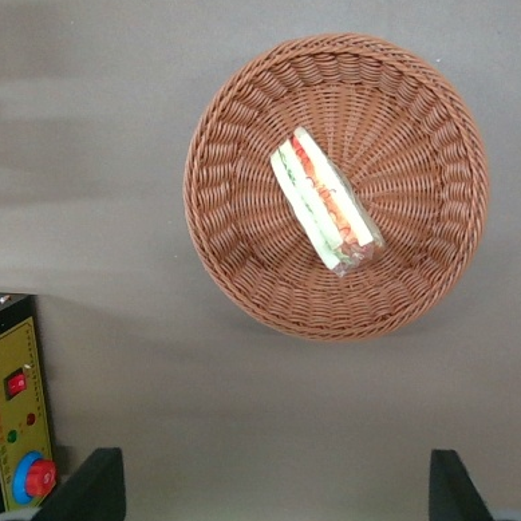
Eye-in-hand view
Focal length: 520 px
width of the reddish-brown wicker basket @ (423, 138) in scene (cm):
29.0
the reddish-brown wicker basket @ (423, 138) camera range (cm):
51.9
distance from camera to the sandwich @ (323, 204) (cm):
45.9
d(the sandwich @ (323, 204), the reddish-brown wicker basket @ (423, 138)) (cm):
14.0
